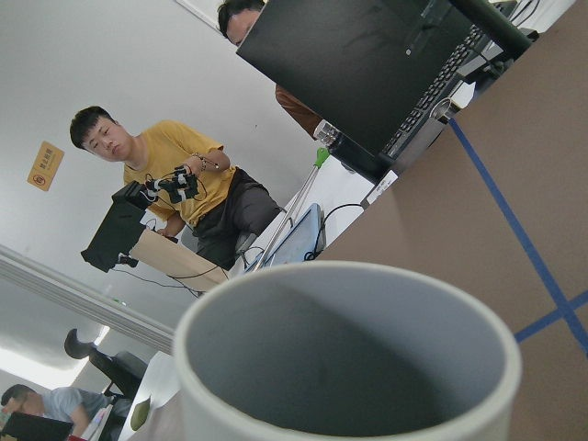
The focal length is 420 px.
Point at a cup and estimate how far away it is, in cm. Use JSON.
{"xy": [310, 351], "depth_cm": 14.8}
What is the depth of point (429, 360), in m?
0.134
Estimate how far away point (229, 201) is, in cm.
205.0
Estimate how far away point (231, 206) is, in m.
2.034
